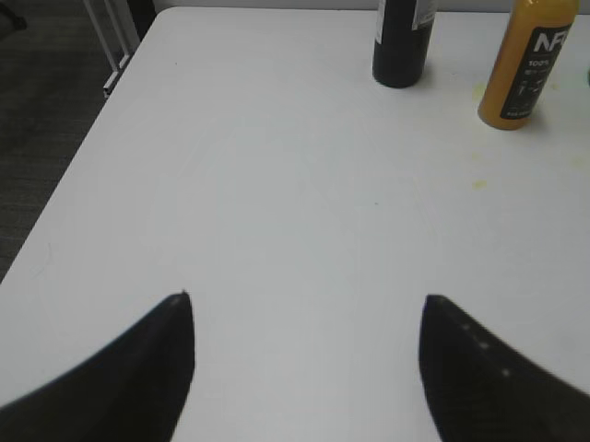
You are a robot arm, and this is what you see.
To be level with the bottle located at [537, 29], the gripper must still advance 32.2cm.
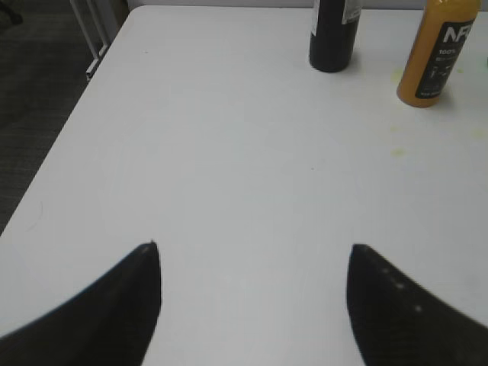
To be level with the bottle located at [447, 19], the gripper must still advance 31.8cm.
